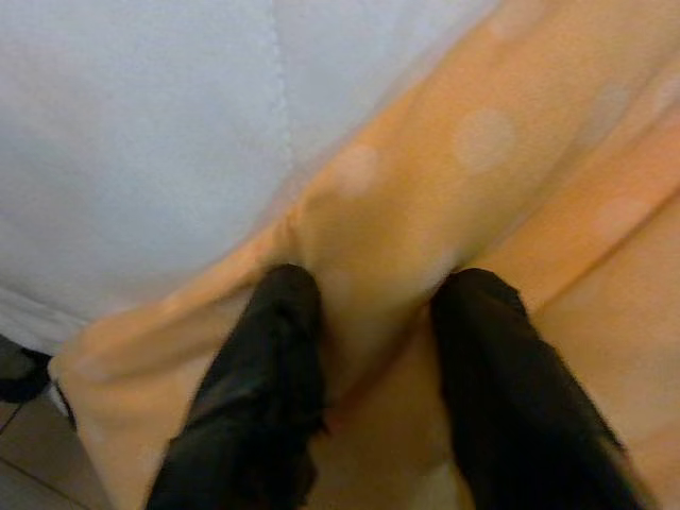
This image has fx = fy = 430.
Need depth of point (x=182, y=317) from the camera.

10.6 cm

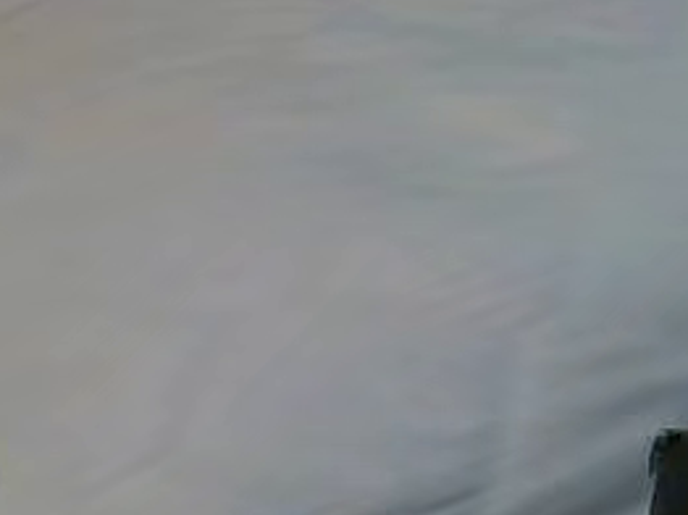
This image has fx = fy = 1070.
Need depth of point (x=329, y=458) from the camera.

38.4 cm

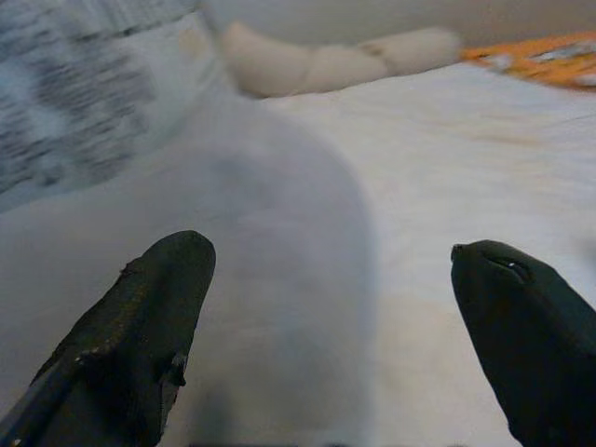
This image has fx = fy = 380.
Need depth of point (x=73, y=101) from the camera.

28.9 cm

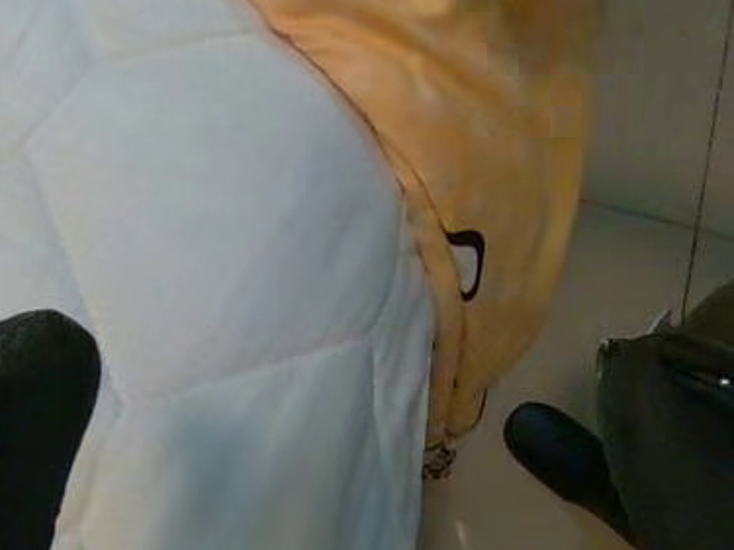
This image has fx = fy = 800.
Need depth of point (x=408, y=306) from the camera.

28.3 cm

